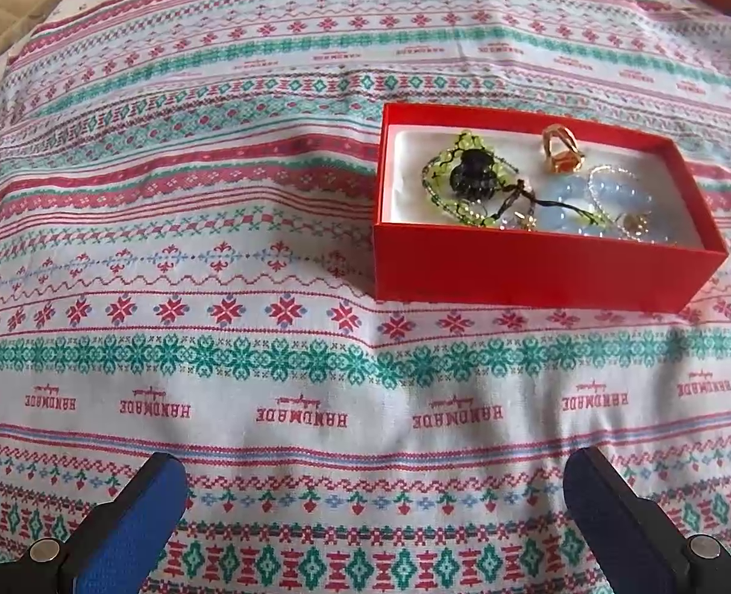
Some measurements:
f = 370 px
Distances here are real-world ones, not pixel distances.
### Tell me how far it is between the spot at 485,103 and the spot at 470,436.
Roughly 23.0 cm in a straight line.

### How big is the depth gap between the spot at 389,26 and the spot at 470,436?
About 17.2 cm.

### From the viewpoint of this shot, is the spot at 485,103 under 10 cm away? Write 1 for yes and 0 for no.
0

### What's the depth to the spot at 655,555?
That's 5.8 cm.

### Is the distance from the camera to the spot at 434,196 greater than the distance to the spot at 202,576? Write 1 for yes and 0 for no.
1

